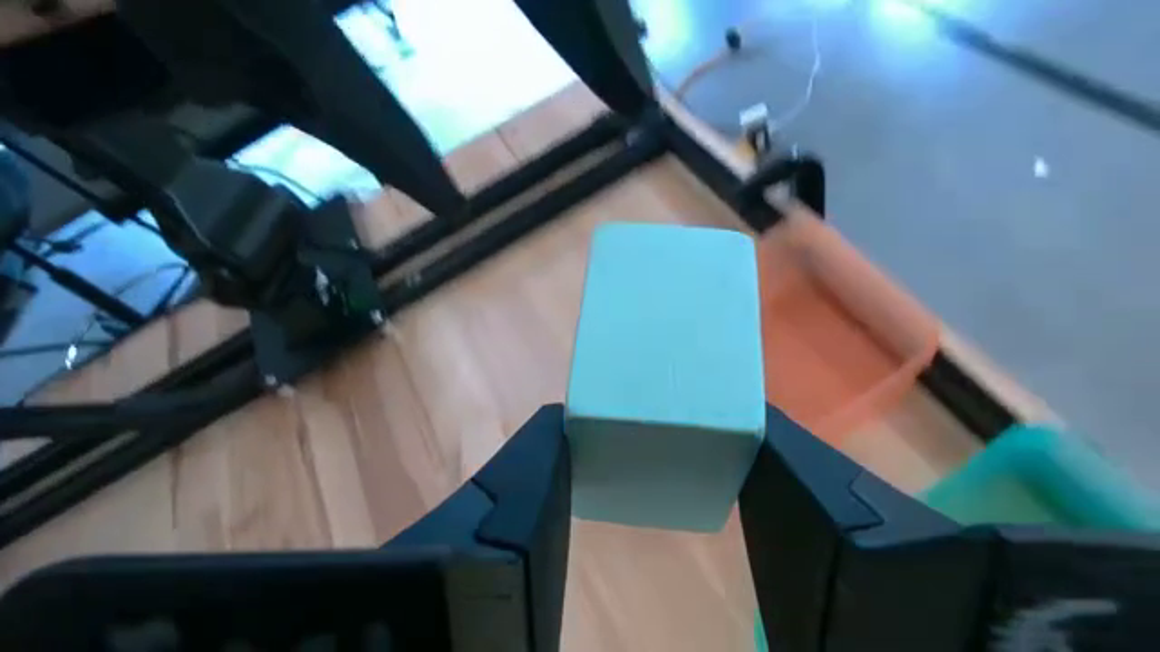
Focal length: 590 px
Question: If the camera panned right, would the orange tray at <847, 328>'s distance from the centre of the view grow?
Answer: no

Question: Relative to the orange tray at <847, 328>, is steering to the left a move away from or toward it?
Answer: away from

